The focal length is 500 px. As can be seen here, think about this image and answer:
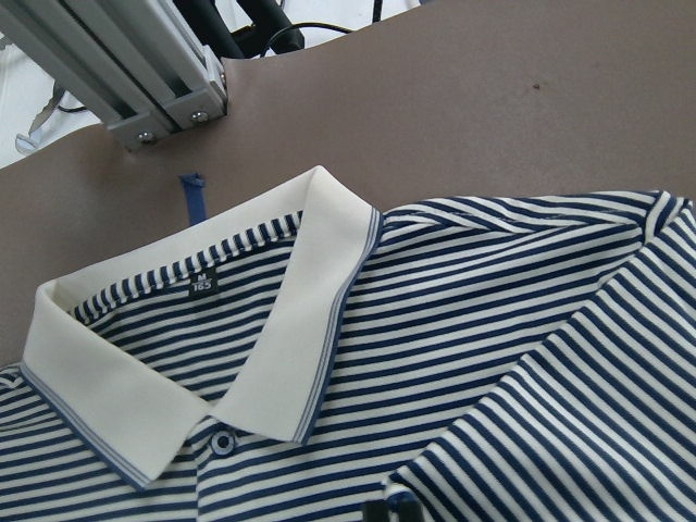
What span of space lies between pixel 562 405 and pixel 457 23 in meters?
0.21

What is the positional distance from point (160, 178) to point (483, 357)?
0.663ft

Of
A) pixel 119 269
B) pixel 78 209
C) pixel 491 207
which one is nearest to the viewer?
pixel 491 207

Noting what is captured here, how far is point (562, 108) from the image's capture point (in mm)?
245

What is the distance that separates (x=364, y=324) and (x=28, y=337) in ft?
0.56

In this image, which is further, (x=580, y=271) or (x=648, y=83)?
(x=648, y=83)

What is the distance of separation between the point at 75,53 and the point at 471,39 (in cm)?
19.8

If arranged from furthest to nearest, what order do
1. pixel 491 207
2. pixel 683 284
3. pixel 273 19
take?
pixel 273 19
pixel 491 207
pixel 683 284

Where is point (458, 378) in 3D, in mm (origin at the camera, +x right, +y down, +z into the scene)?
(46, 50, 211)

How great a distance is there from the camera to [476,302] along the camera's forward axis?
21.9cm

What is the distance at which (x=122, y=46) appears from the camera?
9.04 inches

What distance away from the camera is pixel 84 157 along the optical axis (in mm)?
308

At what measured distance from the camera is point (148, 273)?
10.18 inches

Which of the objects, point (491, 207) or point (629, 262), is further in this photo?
point (491, 207)

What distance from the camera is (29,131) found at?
1.572 feet

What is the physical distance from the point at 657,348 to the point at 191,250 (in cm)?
21.5

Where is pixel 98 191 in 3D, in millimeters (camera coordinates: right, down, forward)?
(-148, -40, 296)

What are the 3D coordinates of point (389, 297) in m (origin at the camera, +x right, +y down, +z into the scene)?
(0.019, 0.017, 0.227)

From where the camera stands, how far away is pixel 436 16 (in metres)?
0.28

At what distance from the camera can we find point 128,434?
231 millimetres

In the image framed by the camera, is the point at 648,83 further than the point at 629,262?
Yes

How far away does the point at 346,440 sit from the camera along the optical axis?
21.4 centimetres

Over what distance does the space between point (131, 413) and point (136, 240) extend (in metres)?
0.10
